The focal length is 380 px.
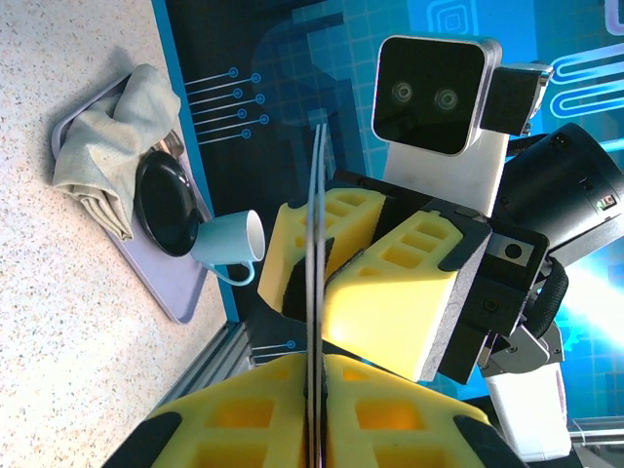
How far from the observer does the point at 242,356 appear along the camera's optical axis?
0.749 meters

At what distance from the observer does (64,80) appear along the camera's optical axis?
0.400 meters

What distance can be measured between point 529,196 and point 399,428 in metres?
0.178

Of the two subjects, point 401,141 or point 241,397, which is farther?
point 401,141

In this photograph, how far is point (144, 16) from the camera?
22.93 inches

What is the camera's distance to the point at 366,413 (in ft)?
0.219

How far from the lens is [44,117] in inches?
14.45

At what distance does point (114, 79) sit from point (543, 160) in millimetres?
498

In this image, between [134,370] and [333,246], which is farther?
[134,370]

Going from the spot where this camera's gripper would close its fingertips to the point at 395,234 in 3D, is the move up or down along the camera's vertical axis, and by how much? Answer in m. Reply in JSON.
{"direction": "up", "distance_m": 0.034}

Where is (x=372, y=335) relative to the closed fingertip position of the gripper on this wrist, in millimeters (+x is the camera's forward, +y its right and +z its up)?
(8, 15, 7)

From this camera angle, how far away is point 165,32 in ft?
2.163

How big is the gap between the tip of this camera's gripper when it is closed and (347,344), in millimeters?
12

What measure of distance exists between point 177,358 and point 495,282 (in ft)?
1.584

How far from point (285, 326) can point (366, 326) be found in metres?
0.695

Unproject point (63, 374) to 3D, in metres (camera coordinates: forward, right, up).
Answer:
(0.344, -0.227, -0.130)

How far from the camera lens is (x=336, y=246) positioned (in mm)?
123

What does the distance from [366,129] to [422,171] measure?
534 millimetres

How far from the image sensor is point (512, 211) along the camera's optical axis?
20.6 cm

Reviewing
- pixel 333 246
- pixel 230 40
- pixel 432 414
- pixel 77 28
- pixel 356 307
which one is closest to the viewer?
pixel 432 414

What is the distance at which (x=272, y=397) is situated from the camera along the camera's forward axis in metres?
0.069

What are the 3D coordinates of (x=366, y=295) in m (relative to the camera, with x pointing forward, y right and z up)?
(0.098, 0.014, -0.016)

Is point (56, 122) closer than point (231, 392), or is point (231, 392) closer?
point (231, 392)

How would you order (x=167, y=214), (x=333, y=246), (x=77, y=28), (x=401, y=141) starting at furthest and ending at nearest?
(x=167, y=214) > (x=77, y=28) > (x=401, y=141) > (x=333, y=246)

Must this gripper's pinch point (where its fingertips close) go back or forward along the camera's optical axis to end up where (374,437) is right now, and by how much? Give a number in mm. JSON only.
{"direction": "back", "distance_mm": 37}

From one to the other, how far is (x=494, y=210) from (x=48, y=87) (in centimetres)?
42.6

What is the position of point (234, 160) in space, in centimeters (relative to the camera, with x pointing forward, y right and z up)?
(72.1, -14.7, 13.9)
